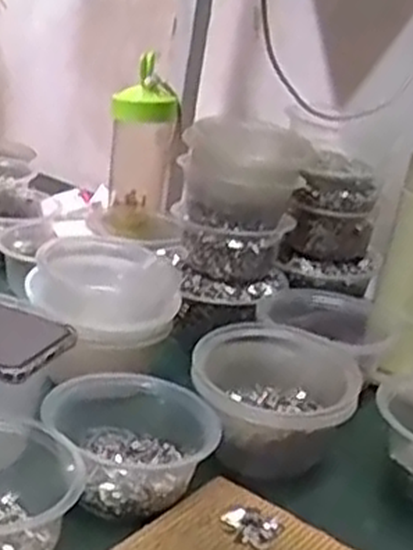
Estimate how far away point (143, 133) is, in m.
0.96
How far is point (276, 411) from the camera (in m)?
0.59
